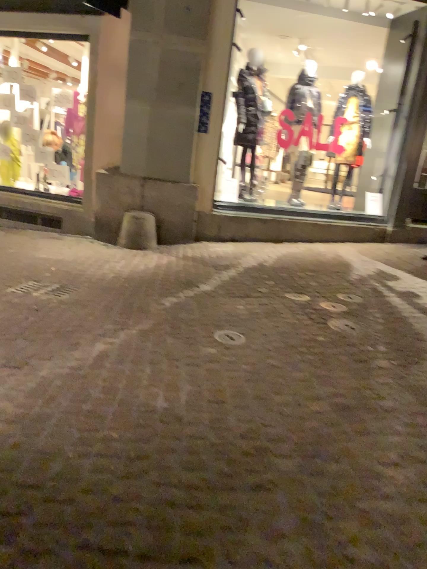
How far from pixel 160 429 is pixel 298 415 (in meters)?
0.64

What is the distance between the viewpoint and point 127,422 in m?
2.02

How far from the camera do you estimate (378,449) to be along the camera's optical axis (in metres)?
1.96

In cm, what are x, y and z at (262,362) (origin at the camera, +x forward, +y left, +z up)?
(273, -29, -49)

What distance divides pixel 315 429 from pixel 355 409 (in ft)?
1.01

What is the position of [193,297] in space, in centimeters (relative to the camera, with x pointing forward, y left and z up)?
(384, 16, -16)

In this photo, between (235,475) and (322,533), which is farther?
(235,475)

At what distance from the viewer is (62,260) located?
4750 millimetres

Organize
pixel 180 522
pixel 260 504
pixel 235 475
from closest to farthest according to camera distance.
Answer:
1. pixel 180 522
2. pixel 260 504
3. pixel 235 475

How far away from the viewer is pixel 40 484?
160 centimetres

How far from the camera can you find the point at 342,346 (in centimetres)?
303

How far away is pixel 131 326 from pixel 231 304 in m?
0.91

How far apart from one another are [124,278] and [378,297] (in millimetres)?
2261

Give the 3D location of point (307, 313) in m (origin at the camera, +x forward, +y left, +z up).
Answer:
(3.62, -0.72, -0.27)

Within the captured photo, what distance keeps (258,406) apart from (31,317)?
176cm

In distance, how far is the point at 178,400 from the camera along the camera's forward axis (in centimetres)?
225

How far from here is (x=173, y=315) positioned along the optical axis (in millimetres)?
3412

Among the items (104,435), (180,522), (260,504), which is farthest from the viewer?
(104,435)

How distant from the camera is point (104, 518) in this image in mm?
1476

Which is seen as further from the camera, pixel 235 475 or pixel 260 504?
pixel 235 475

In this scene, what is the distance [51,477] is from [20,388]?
721 mm

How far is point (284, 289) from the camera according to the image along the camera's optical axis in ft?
13.8
